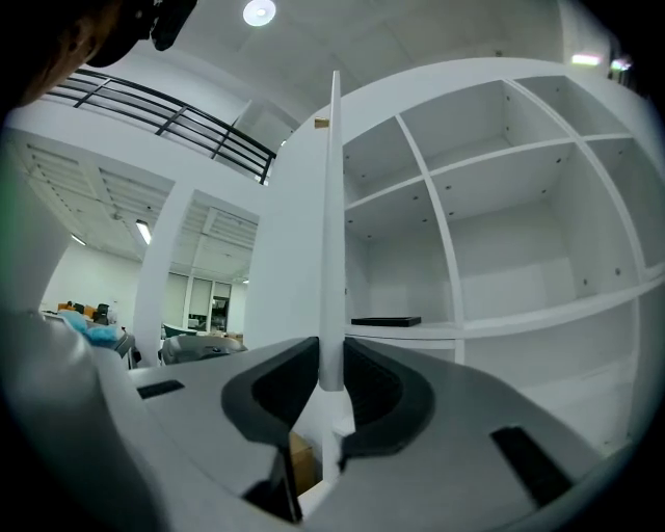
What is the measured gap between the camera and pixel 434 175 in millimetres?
275

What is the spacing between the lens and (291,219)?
1.138 m

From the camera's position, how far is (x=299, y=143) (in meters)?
1.559

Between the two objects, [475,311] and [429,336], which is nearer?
[429,336]

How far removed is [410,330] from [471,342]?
10.5 centimetres

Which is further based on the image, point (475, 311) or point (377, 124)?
point (377, 124)

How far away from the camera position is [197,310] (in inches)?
170.00

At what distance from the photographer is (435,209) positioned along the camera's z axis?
0.261m

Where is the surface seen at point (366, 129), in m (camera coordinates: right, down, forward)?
(0.120, -0.476, 0.461)

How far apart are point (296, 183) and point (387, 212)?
1.095 m

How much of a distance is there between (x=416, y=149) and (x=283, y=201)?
126.0 centimetres

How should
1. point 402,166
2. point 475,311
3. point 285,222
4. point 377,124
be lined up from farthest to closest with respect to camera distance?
1. point 285,222
2. point 402,166
3. point 377,124
4. point 475,311

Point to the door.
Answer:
(333, 207)

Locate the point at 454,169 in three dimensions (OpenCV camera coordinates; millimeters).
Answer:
(254, -191, 251)

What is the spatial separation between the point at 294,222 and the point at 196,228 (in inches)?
82.04

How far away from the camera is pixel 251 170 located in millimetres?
1914

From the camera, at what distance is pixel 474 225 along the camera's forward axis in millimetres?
374

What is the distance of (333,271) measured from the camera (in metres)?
0.115
